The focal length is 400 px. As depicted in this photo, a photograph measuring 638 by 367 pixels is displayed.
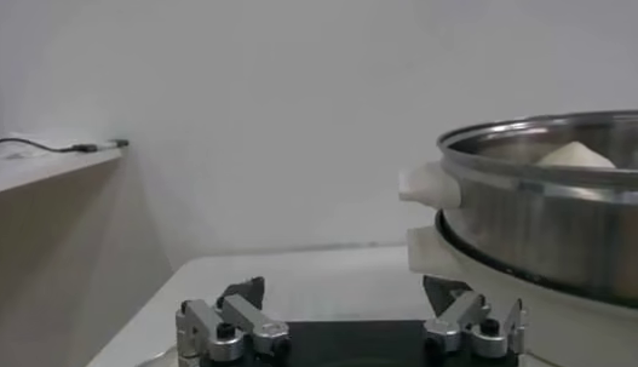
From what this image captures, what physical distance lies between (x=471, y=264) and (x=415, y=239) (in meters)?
0.079

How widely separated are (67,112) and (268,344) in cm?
71.2

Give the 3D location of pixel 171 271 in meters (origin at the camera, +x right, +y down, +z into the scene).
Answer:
(-0.278, 0.166, 0.749)

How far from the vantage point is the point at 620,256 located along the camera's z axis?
0.198 metres

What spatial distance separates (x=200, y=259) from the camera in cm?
70.4

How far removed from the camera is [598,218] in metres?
0.201

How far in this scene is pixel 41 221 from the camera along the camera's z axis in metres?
0.752

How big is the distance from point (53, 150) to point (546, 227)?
0.692 m

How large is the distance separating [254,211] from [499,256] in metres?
0.502

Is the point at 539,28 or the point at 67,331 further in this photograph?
the point at 67,331

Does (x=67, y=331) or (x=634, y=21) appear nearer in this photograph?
(x=634, y=21)

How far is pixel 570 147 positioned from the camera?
371 mm

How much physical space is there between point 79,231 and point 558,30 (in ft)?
2.891

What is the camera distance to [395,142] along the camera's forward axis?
2.121ft

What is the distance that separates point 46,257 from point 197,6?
1.831 ft

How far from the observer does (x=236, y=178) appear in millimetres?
691

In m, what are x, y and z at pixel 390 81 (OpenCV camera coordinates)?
(0.112, -0.159, 0.625)

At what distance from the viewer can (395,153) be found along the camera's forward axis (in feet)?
2.133

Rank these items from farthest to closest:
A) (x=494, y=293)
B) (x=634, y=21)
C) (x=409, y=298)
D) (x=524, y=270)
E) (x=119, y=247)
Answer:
(x=119, y=247) > (x=634, y=21) > (x=409, y=298) > (x=494, y=293) > (x=524, y=270)

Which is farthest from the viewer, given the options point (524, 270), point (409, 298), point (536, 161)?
point (409, 298)

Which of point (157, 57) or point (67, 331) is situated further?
point (67, 331)

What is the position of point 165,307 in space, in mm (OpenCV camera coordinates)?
(-215, 172, 553)

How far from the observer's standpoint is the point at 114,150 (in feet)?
2.169
